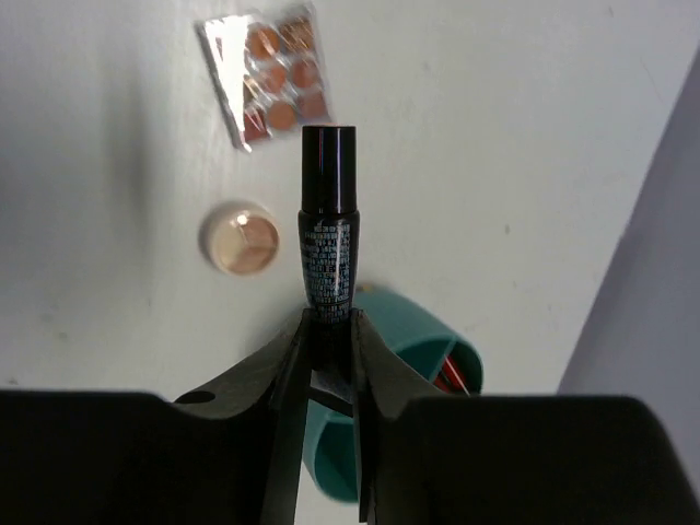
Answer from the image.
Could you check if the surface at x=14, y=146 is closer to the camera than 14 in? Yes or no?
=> Yes.
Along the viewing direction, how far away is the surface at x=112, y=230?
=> Approximately 24.8 cm.
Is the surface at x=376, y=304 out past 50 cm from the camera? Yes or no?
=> No.
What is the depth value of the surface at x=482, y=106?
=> Approximately 34.5 cm.
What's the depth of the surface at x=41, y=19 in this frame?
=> Approximately 19.7 cm.
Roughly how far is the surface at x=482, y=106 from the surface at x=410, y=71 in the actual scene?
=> Approximately 7.9 cm.
